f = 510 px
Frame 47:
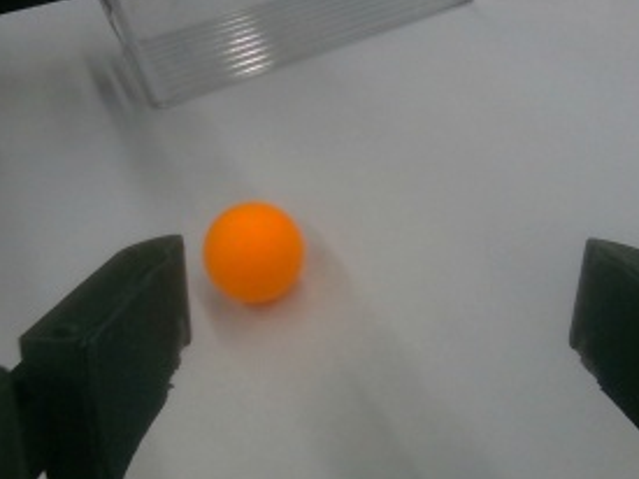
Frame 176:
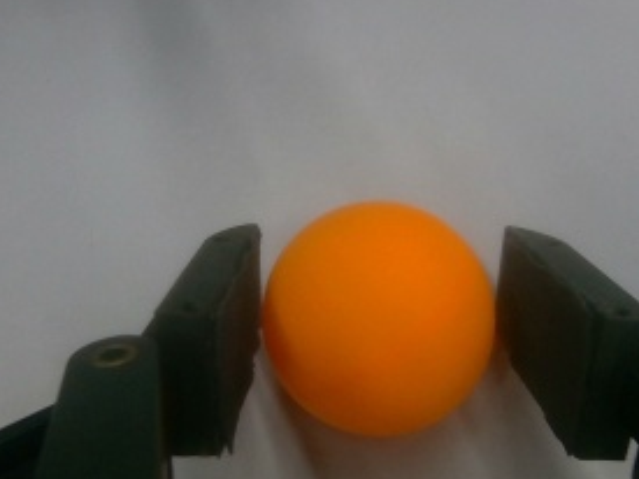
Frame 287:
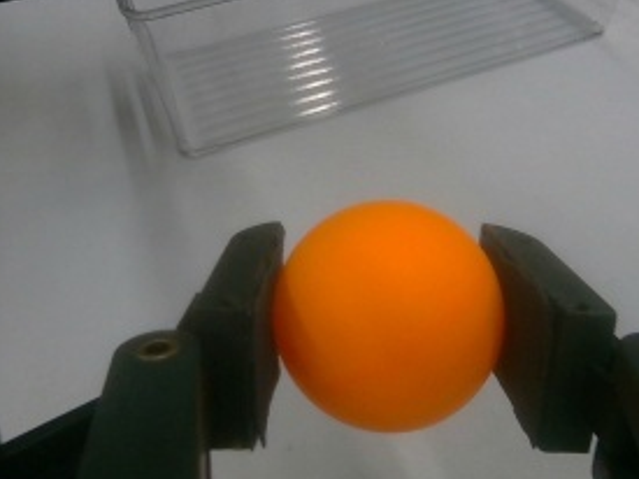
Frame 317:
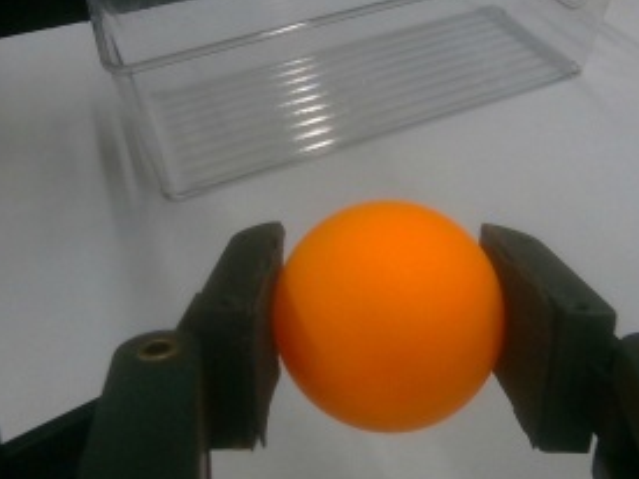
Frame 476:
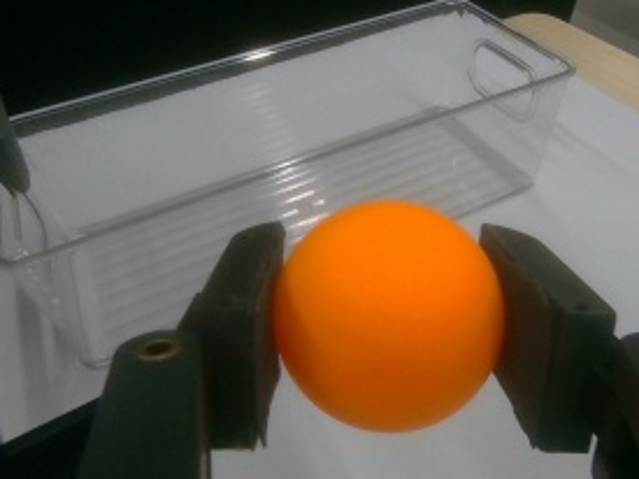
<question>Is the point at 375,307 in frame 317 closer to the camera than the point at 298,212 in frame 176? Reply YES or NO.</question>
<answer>YES</answer>
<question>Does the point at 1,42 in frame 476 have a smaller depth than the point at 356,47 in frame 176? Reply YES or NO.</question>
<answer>NO</answer>
